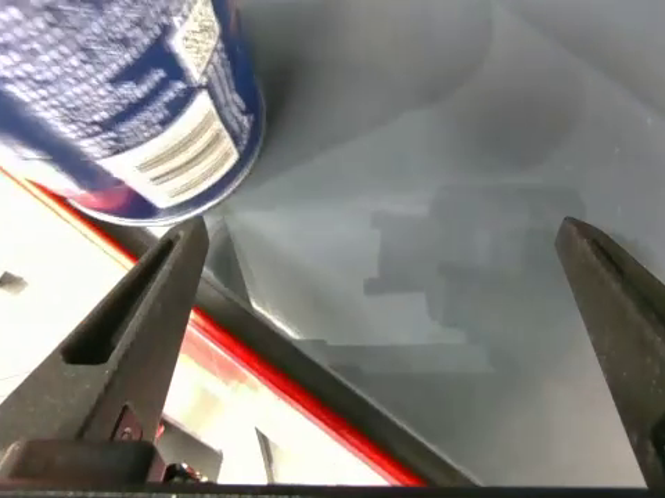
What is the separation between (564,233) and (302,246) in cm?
7.3

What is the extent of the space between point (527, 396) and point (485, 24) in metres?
0.12

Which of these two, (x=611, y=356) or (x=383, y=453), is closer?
(x=611, y=356)

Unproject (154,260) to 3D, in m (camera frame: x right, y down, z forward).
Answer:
(-0.041, 0.003, 0.105)

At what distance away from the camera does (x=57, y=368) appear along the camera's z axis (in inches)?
3.07

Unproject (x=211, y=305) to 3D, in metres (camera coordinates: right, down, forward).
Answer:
(-0.035, 0.017, 0.135)

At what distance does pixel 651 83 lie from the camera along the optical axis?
0.519ft

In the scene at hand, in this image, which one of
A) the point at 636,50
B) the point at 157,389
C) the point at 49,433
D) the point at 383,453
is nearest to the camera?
the point at 49,433

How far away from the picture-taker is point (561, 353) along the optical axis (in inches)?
5.31

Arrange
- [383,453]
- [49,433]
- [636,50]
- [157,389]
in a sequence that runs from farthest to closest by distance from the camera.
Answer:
[636,50]
[383,453]
[157,389]
[49,433]

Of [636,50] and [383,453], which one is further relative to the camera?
[636,50]

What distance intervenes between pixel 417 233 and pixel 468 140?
3.7 centimetres

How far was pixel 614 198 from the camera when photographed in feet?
0.48

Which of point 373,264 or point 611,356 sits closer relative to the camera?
point 611,356

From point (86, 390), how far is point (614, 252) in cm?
11.1

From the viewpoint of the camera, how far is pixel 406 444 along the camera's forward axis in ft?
0.42

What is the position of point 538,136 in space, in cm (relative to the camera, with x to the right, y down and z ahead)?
(6.9, -3.8, 15.1)

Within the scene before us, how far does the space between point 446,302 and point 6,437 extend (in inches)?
4.22

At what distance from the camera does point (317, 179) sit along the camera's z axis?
0.464 ft

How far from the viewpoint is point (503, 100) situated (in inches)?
6.00

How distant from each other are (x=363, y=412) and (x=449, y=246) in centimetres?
5.6

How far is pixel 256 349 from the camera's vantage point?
132mm

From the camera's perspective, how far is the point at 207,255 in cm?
13.5
